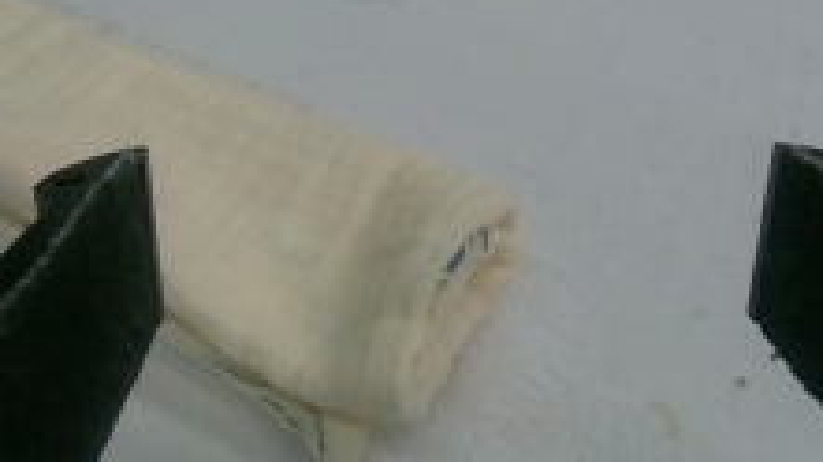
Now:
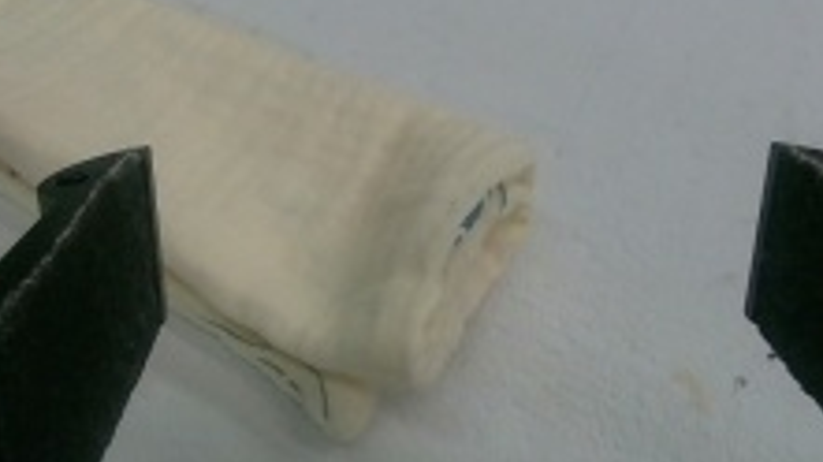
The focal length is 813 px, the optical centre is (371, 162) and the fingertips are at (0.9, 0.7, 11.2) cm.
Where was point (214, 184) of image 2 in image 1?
[216, 235]
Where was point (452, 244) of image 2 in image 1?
[436, 286]
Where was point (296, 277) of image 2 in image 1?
[294, 321]
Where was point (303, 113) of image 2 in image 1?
[299, 164]
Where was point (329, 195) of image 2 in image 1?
[324, 242]
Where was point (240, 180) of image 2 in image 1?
[240, 230]
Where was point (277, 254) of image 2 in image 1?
[276, 300]
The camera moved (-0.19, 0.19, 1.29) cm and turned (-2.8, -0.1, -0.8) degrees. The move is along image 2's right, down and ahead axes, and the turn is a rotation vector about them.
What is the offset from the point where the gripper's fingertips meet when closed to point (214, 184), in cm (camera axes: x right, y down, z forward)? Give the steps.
Same point in image 1: (216, 235)
Lens distortion: small
Corrected for the turn = (216, 235) rotated by (2.8, 0.1, 0.8) degrees = (217, 193)
Shift in y = 193 − 184 = 9 px, too small to triangulate
Estimated depth ≈ 17.9 cm
Right of the camera = (x − centre x) × depth / focal length = (214 − 371) × 17.9 / 813 = -3.5 cm
Down from the camera = (y − centre y) × depth / focal length = (184 − 162) × 17.9 / 813 = 0.5 cm
Offset = (right, down, depth) − fingertips = (-3.5, 0.5, 17.9) − (0.9, 0.7, 11.2) = (-4.4, -0.2, 6.7) cm
Between the fingers? no
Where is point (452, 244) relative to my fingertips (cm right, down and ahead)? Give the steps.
Same point in image 1: (436, 286)
Lens distortion: small
Corrected for the turn = (436, 286) rotated by (2.8, 0.1, 0.8) degrees = (436, 247)
Shift in x = 436 − 452 = -16 px
Pixels from centre = 436 − 371 = 65 px
Depth = (focal length × move right − pixels from centre × move ahead) / shift = (813 × (-0.19) − 65 × 1.29) / (-16) = (-154.47 − 83.85) / (-16) = -238.32 / (-16) = 14.9 cm
Right of the camera = (x − centre x) × depth / focal length = (452 − 371) × 14.9 / 813 = 1.5 cm
Down from the camera = (y − centre y) × depth / focal length = (244 − 162) × 14.9 / 813 = 1.5 cm
Offset = (right, down, depth) − fingertips = (1.5, 1.5, 14.9) − (0.9, 0.7, 11.2) = (0.6, 0.8, 3.7) cm
Between the fingers? no
